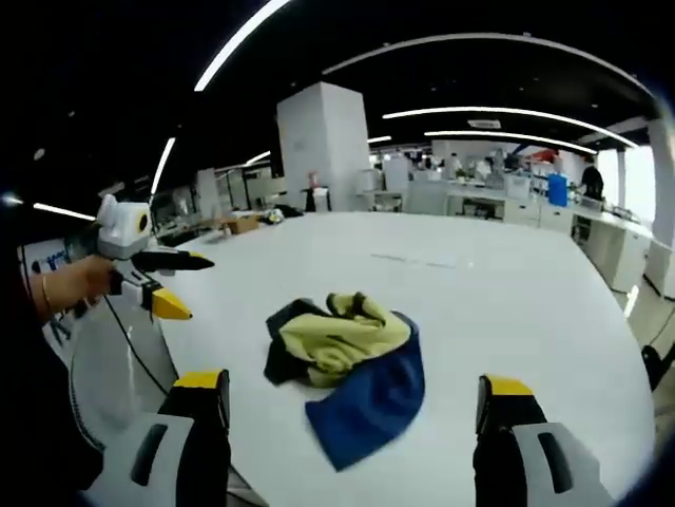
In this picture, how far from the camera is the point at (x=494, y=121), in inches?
162.8 in
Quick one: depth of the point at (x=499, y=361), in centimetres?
23.7 cm
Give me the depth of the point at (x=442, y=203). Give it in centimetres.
172.7 cm
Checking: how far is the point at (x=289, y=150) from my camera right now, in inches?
117.9 in
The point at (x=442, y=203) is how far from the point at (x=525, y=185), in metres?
0.996 m
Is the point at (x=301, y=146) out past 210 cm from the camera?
yep
